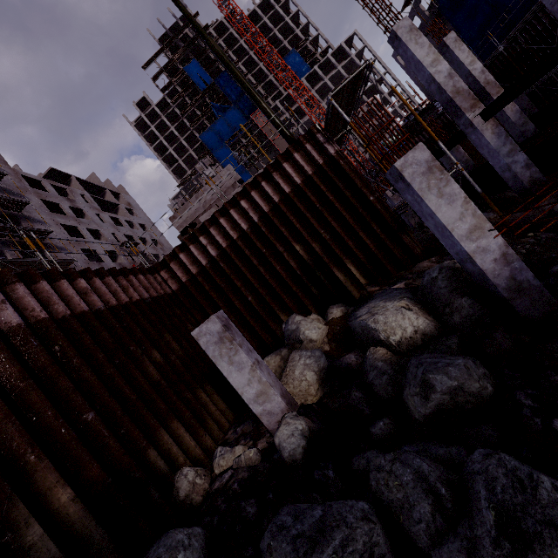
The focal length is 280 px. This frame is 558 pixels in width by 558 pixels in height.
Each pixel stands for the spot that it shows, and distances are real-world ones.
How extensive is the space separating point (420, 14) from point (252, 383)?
4527 cm

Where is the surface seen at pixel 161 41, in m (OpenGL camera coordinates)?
(-33.39, 67.65, -79.44)

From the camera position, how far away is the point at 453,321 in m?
5.66

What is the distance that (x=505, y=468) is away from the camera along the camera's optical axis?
279cm

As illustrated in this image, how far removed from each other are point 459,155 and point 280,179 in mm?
15818

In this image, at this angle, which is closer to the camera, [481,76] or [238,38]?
[481,76]

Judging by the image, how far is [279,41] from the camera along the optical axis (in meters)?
75.1

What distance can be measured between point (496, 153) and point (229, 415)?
12.2 meters

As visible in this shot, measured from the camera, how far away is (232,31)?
72.1m

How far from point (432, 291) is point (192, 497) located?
6.49 metres

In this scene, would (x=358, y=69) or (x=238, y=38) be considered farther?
(x=238, y=38)

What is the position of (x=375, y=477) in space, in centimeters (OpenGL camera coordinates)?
(124, -255, -358)

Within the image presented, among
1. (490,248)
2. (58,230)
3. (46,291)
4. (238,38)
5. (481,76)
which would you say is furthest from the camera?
(238,38)

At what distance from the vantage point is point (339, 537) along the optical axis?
9.51 feet

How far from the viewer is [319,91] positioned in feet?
228

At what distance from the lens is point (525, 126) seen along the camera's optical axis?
45.3 ft

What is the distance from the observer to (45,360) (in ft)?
15.8

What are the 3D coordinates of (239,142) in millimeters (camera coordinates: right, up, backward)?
(-10202, 35090, -71750)

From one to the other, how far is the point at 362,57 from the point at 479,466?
8954 cm

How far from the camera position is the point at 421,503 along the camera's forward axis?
302 cm

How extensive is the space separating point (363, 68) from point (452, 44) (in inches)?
395

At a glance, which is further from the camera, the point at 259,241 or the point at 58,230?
the point at 58,230

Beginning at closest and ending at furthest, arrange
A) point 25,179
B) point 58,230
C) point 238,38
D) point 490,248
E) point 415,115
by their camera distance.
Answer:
point 490,248
point 415,115
point 58,230
point 25,179
point 238,38
